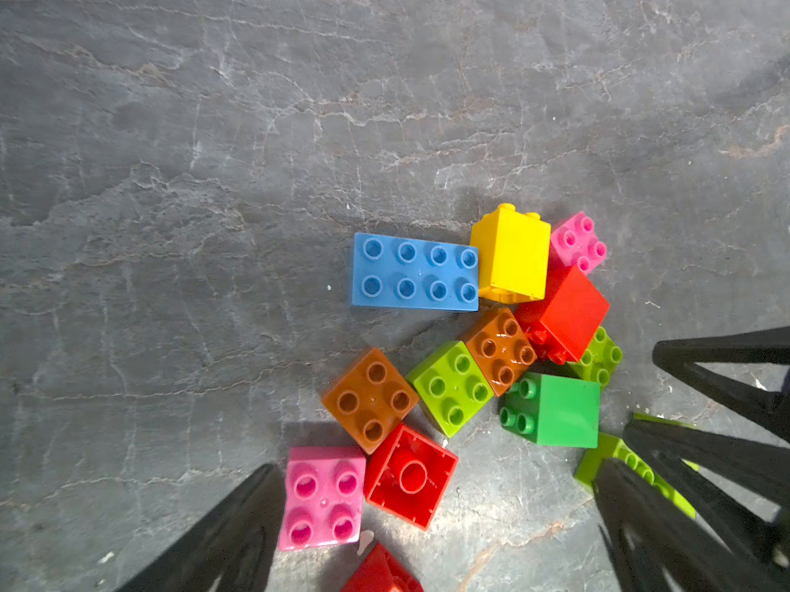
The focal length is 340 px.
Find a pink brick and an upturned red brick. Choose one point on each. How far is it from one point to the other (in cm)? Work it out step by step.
Pink brick: pixel (321, 497), depth ~ 13.9 cm
Upturned red brick: pixel (410, 476), depth ~ 15.2 cm
Gap in the image plane ~ 3.5 cm
Depth gap = 15.2 - 13.9 = 1.3 cm
Distance = sqrt(gap in the image plane**2 + depth gap**2) = sqrt(3.5**2 + 1.3**2) = 3.7 cm
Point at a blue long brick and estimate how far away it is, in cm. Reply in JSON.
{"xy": [415, 271], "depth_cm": 16.3}
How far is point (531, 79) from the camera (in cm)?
22.7
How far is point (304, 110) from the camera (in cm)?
17.1
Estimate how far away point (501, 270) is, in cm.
16.8
